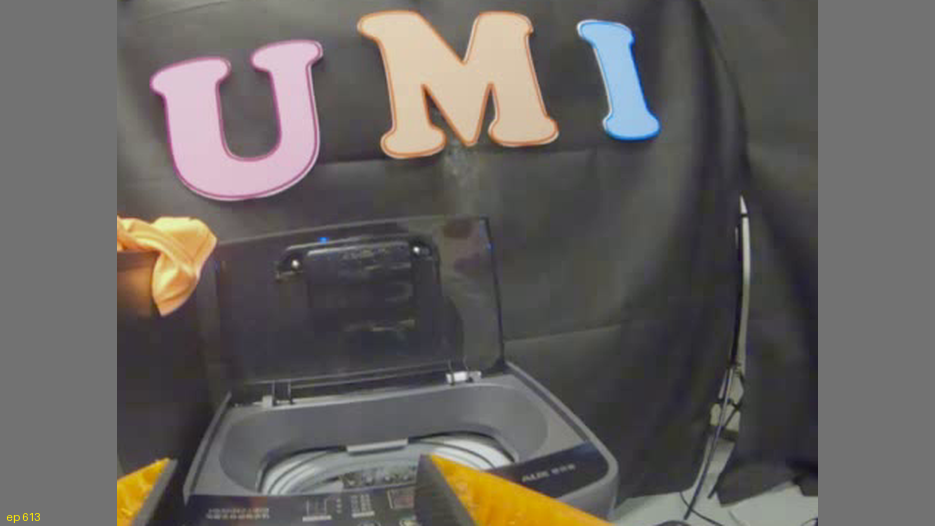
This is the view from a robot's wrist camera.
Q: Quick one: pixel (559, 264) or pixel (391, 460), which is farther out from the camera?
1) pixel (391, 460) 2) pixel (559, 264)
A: 2
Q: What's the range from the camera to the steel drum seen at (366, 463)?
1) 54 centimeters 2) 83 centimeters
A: 1
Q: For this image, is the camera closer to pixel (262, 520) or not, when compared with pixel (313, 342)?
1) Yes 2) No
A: 1
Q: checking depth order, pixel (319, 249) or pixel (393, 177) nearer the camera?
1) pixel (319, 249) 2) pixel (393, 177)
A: 1
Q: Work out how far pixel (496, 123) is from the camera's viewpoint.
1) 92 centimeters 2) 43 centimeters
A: 1
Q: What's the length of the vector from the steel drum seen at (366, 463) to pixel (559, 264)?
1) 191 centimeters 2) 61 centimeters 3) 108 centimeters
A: 2
